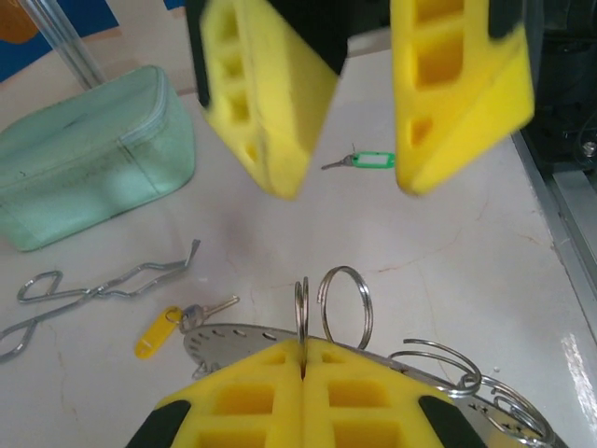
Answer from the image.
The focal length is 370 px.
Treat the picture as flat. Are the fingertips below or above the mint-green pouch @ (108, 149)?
Below.
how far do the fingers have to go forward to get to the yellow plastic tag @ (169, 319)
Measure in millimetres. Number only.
171
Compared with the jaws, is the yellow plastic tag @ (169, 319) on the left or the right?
left
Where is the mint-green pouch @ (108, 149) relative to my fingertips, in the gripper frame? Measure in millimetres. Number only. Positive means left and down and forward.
(214, 29, 327)
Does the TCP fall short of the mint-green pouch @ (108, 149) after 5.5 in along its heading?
Yes.
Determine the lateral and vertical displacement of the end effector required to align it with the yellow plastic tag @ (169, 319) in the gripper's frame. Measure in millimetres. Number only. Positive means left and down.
(111, 133)
